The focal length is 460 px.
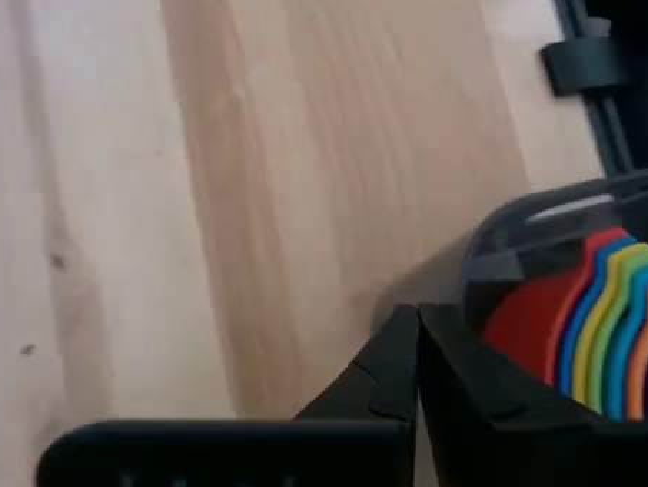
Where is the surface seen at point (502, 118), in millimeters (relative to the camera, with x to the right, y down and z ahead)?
(87, -61, 217)

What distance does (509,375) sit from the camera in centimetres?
6.6

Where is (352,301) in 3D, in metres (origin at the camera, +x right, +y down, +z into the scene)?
(0.012, 0.023, 0.182)

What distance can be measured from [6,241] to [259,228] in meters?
0.081

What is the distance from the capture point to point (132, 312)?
165 mm

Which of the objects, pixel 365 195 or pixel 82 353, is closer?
pixel 82 353

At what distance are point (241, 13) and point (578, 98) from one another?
0.172m

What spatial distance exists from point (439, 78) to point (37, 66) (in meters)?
0.160

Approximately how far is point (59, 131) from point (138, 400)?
0.319ft

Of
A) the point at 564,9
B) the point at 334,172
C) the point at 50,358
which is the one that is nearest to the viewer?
the point at 50,358

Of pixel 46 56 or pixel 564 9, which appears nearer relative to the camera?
pixel 46 56

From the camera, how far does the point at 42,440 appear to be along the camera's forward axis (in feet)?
0.499

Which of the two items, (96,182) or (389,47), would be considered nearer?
(96,182)

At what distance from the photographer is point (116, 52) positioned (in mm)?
183

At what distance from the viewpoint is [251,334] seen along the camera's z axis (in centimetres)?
17.2

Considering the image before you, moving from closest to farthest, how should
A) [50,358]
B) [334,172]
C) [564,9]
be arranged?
[50,358], [334,172], [564,9]

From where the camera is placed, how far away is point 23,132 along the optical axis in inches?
6.69

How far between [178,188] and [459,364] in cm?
13.5

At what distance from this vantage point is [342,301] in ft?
0.594

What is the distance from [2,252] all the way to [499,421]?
166 mm

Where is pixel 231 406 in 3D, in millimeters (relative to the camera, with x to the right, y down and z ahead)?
(-32, 57, 165)

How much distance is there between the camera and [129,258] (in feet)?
0.553

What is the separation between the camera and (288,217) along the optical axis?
0.184 m
